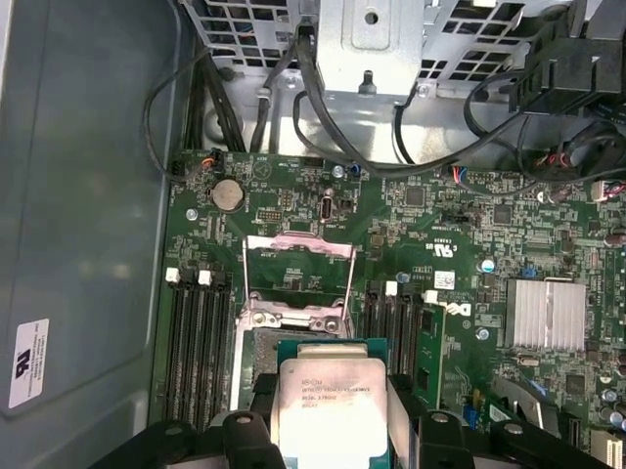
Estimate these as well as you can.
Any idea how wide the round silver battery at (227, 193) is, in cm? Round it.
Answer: 2cm
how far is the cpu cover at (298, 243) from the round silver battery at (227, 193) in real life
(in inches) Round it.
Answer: 2in
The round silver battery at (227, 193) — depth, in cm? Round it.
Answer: 25cm
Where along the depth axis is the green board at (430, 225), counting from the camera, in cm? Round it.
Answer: 25cm
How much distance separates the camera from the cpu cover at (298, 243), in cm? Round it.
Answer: 25cm
